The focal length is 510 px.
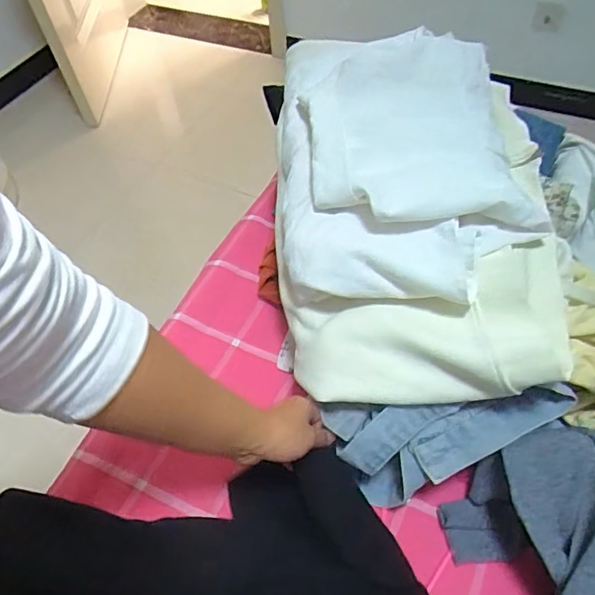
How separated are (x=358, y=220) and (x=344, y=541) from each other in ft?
1.104

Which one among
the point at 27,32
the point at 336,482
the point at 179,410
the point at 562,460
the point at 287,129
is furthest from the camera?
the point at 27,32

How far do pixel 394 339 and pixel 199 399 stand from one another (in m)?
0.203

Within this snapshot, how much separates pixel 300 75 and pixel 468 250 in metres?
0.342

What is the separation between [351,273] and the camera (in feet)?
1.719

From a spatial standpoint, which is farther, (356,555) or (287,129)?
(287,129)

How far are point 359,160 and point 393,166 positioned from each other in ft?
0.134

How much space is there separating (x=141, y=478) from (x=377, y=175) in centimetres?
44.0

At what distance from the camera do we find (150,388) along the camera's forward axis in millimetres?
379

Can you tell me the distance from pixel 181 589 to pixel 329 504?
16.9cm

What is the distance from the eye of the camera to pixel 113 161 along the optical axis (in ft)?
5.729

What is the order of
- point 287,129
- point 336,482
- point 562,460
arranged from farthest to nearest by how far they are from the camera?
1. point 287,129
2. point 336,482
3. point 562,460

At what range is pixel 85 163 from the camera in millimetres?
1750

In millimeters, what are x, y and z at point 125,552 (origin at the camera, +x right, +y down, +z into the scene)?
(-170, 251, 500)

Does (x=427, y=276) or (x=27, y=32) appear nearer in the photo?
(x=427, y=276)

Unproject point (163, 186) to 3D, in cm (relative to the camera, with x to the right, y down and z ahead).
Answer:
(-45.6, -37.9, 172.5)

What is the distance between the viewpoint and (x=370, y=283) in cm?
52.1

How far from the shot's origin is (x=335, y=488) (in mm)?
560

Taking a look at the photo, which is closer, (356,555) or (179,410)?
(179,410)

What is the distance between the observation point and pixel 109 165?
175.4cm

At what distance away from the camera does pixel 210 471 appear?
1.995ft

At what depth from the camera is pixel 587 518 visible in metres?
0.444

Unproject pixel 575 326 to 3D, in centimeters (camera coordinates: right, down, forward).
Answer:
(28.7, 3.0, 52.4)
